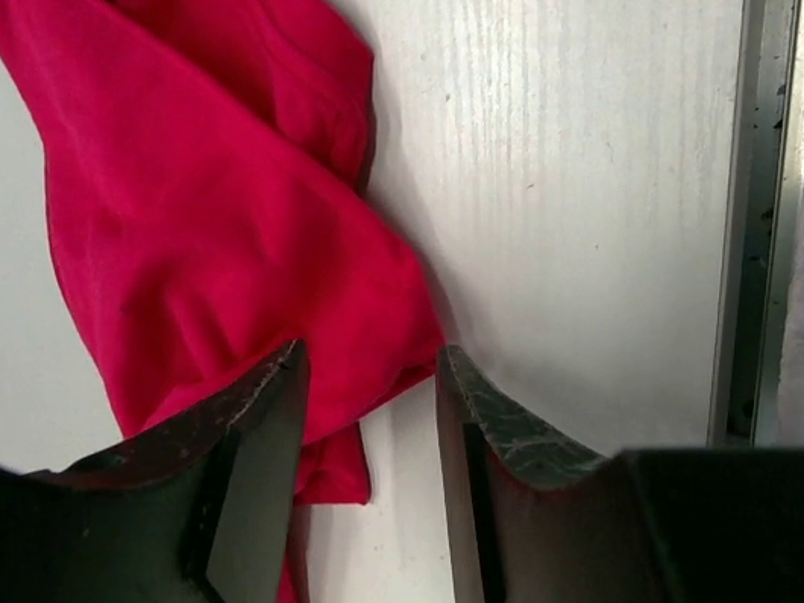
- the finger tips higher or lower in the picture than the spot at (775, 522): higher
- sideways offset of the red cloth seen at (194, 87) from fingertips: 5.8 cm to the left
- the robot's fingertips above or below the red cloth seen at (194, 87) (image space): below
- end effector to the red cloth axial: 8.8 cm
